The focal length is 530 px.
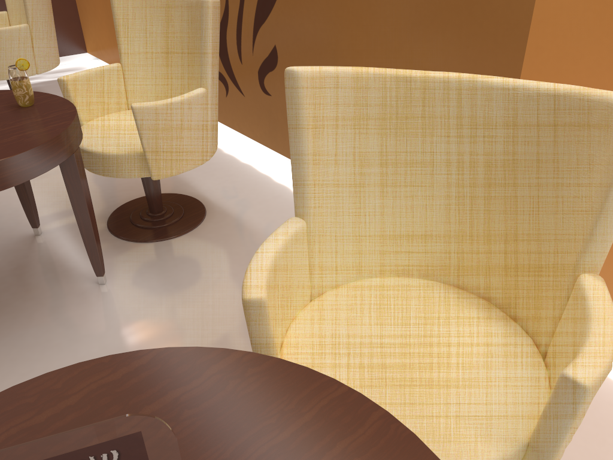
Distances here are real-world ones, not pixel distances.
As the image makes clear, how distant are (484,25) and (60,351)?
182 cm

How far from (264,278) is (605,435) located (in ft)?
3.81

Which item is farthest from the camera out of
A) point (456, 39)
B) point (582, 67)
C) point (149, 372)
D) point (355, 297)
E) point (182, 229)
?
point (182, 229)

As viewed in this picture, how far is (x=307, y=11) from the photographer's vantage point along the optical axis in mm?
2436

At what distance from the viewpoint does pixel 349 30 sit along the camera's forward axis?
2266 millimetres

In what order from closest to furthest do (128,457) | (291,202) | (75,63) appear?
(128,457) → (291,202) → (75,63)

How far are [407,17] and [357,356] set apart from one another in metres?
1.39

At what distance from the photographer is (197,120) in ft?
7.17

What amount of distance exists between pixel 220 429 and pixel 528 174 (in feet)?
2.76

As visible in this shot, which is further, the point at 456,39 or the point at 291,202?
the point at 291,202

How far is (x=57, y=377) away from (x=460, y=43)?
5.38ft

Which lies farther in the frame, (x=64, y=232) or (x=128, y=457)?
(x=64, y=232)

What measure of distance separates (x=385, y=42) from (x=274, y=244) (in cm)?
130

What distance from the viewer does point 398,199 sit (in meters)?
1.33

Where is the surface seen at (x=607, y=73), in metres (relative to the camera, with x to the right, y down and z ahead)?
(0.86, -0.44, 1.51)

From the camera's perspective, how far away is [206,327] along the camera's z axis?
194cm

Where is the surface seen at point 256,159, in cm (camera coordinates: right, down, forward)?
(-30, -43, 323)

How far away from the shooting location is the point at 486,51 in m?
1.79

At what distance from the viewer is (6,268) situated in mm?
2279

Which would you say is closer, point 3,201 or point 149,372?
point 149,372

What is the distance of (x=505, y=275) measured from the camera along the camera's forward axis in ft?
4.19

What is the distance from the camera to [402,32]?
2043mm

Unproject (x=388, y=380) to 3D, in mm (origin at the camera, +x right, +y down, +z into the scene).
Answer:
(172, 314, 1109)
